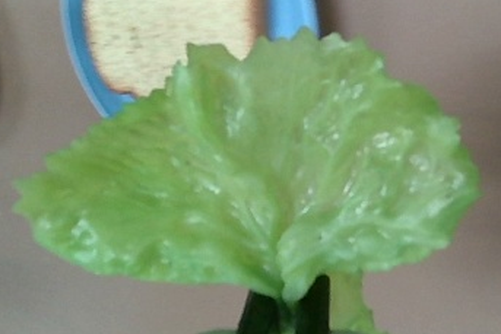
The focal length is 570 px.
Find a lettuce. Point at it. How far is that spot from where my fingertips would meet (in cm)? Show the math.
Where the fingertips would meet: at (293, 310), depth: about 16.4 cm
Lettuce: at (287, 167), depth: about 13.6 cm
Ahead = object depth - fingertip depth = 13.6 - 16.4 = -2.8 cm
Right of the fingertips: about 0.0 cm
Down from the fingertips: about -4.5 cm
Straight-line distance = sqrt(ahead^2 + right^2 + down^2) = sqrt((-2.8)^2 + 0.0^2 + (-4.5)^2) = 5.3 cm
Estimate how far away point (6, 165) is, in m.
0.527
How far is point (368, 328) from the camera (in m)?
0.165
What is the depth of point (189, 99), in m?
0.141
